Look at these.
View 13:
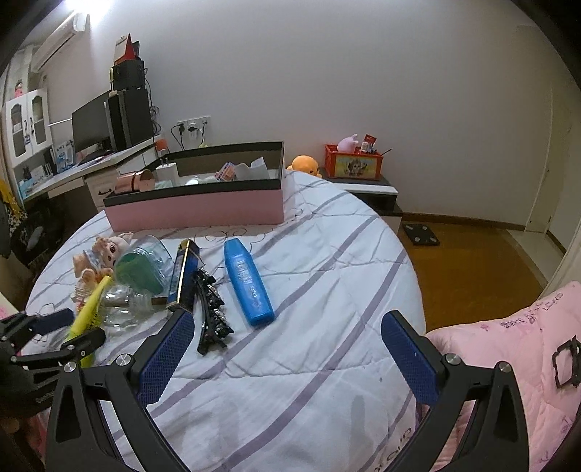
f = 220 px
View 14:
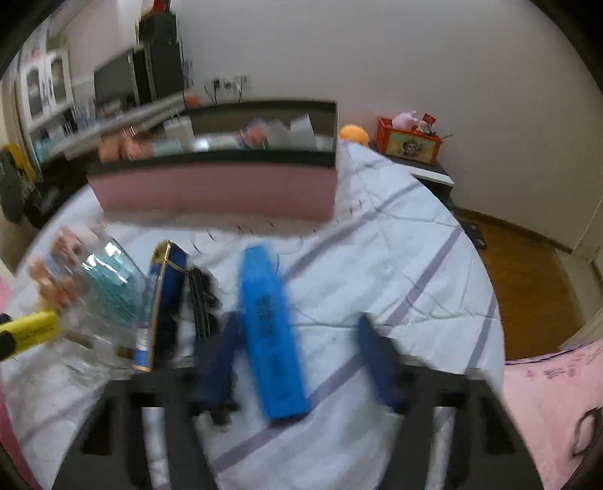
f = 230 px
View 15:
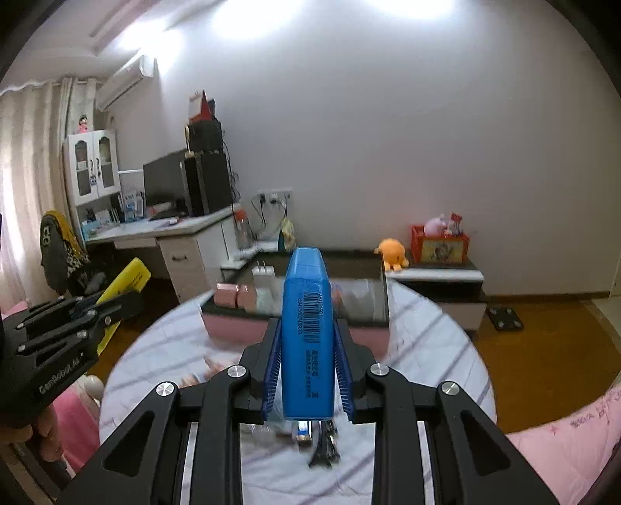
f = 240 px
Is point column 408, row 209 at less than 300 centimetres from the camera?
Yes
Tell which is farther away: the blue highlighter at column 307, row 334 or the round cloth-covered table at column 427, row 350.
round cloth-covered table
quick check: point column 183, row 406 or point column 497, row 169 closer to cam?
point column 183, row 406
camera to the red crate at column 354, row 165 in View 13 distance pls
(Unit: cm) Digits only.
117
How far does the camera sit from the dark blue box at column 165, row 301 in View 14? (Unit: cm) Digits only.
11
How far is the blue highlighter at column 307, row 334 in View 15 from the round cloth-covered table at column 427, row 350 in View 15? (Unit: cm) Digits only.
25
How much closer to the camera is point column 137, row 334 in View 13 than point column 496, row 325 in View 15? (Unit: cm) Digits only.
98
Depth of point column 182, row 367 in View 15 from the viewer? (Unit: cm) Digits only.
29
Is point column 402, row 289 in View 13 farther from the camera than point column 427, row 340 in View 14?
Yes
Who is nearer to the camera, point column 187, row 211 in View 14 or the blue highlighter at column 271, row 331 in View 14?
blue highlighter at column 271, row 331 in View 14
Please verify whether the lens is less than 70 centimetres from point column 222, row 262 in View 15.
No
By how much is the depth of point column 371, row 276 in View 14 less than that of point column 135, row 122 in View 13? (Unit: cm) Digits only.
80
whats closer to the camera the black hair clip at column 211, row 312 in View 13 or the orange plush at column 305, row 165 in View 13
black hair clip
